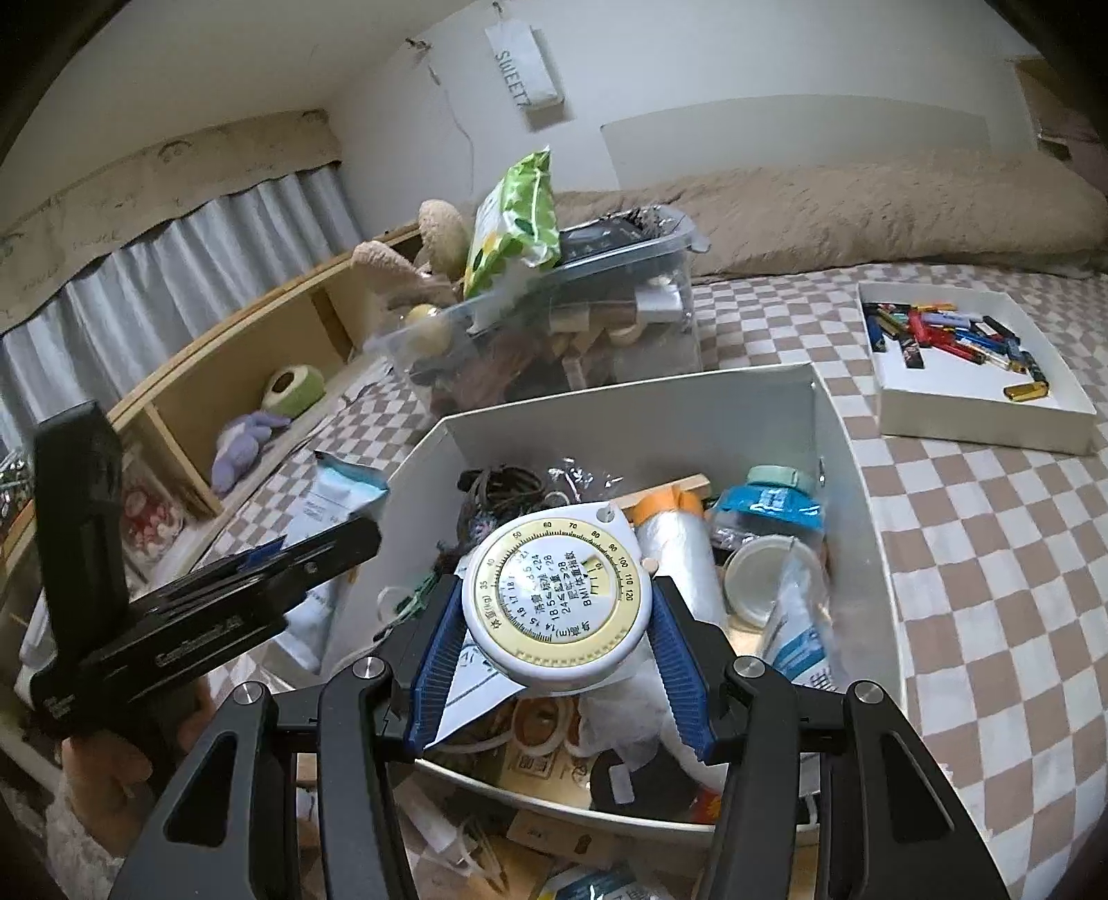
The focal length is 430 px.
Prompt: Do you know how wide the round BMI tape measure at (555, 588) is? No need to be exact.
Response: The round BMI tape measure at (555, 588) has a width of 48 millimetres.

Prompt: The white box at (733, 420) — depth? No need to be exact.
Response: The distance from the camera to the white box at (733, 420) is 282 millimetres.

